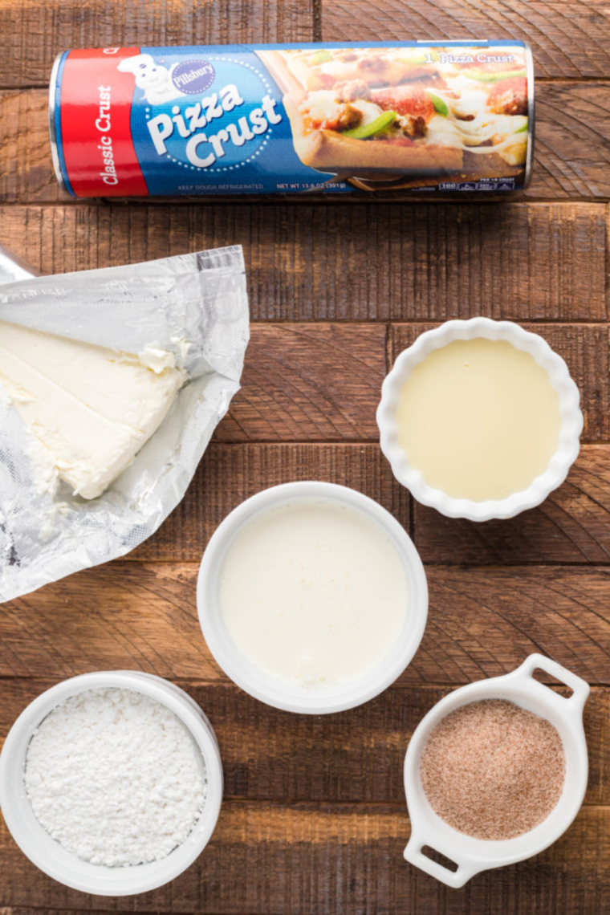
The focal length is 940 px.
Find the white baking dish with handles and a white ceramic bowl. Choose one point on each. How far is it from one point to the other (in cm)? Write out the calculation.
White baking dish with handles: at (545, 830), depth ≈ 41.4 cm
White ceramic bowl: at (257, 673), depth ≈ 41.0 cm
Offset across the image ≈ 14.5 cm
Depth offset = 41.4 - 41.0 = 0.4 cm
Distance = sqrt(offset across the image^2 + depth offset^2) = sqrt(14.5^2 + 0.4^2) = 14.5 cm
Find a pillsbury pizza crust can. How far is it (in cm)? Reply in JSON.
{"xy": [294, 118], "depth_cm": 40.6}
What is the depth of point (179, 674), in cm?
44.3
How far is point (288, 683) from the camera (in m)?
0.412
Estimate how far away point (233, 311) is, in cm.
43.0
